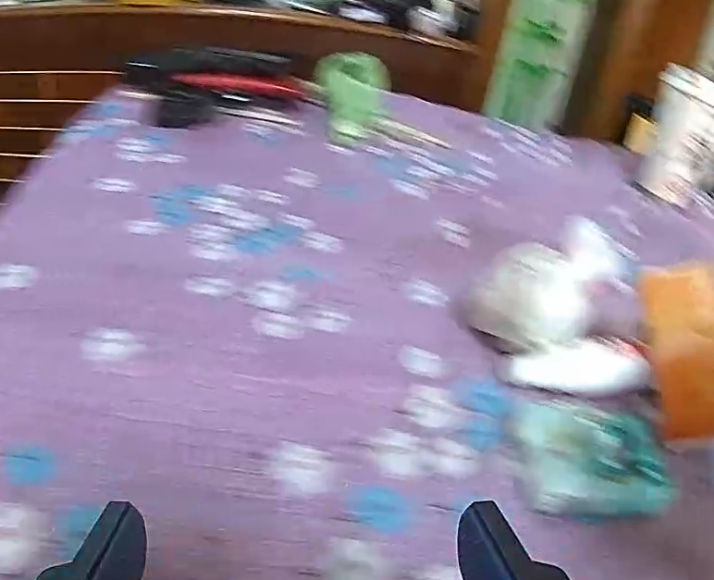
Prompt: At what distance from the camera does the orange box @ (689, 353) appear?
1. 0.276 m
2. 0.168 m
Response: 1. 0.276 m

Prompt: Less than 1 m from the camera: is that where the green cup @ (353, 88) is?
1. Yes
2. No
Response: 1. Yes

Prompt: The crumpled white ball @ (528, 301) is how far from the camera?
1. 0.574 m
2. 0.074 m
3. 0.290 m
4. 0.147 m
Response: 3. 0.290 m

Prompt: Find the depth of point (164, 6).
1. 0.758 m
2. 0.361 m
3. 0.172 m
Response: 1. 0.758 m

